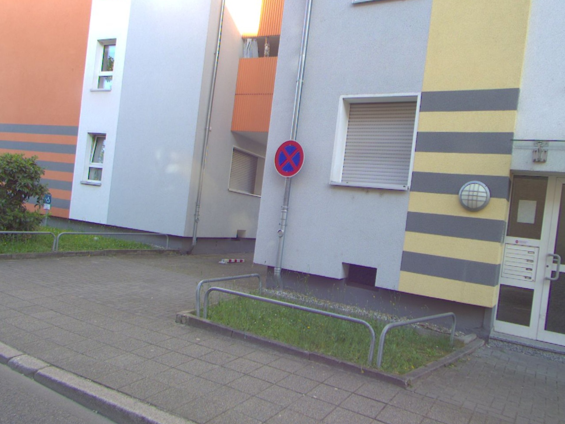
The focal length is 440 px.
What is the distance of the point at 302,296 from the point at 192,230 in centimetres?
588

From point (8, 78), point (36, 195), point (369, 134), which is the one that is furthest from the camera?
point (8, 78)

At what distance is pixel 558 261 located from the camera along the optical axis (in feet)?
18.4

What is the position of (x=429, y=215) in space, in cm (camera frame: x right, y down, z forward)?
(207, 5, 610)

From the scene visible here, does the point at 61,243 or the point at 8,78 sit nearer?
the point at 61,243

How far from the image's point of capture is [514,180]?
5.98 m

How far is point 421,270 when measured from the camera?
6.08m

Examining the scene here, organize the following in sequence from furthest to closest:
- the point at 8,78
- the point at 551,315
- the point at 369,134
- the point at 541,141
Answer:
the point at 8,78, the point at 369,134, the point at 551,315, the point at 541,141

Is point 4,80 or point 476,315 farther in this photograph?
point 4,80

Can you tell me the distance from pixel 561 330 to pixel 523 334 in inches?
17.8

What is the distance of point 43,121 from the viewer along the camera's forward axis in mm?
14700

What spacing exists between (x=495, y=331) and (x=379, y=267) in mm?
1776

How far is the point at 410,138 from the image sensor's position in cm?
662

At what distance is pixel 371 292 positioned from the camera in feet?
21.8

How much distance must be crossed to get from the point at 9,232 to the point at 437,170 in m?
8.83

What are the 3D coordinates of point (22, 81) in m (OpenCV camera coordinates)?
(-8.89, -4.29, 15.34)

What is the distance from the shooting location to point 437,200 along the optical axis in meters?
6.08

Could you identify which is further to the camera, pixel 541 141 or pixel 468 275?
pixel 468 275

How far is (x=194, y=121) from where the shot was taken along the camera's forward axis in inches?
472

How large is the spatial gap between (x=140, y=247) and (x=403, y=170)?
7.31m

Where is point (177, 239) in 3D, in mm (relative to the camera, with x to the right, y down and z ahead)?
(-2928, 743, 12230)

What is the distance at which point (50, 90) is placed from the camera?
14.7 m

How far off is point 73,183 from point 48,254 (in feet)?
17.7
